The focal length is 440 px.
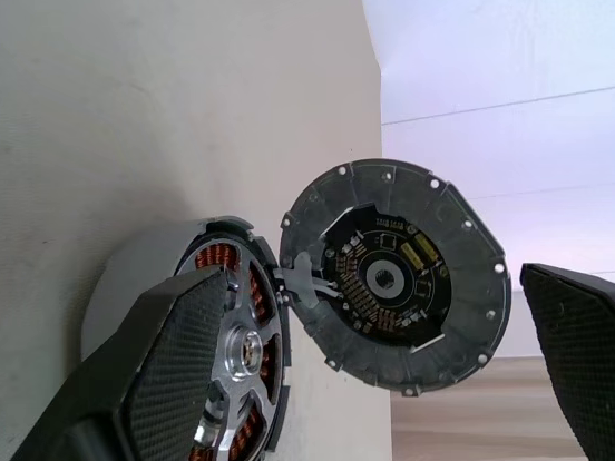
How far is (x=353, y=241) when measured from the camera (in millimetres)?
145

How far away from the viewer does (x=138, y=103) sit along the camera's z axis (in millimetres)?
158

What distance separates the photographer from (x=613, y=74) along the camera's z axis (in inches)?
24.85

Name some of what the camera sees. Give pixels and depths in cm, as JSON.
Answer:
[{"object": "lid", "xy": [394, 275], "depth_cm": 14.1}]

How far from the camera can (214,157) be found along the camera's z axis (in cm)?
20.2

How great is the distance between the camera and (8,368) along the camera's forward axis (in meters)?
0.11

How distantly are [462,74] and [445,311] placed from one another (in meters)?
0.63

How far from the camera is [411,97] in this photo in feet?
2.33

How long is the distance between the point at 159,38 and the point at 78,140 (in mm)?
63

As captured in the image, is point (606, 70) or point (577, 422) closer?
point (577, 422)

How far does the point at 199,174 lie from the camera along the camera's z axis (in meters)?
0.19

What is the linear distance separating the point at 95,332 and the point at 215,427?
44mm

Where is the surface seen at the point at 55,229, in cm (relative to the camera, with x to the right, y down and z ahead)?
(-6.9, 0.0, 12.1)

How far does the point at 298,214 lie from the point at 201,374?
0.08 metres

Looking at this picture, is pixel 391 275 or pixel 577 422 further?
pixel 391 275

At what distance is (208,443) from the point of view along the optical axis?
0.12m

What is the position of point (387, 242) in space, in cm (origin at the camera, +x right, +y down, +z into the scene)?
(2.6, 0.4, 14.0)

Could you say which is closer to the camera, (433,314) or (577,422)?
(577,422)
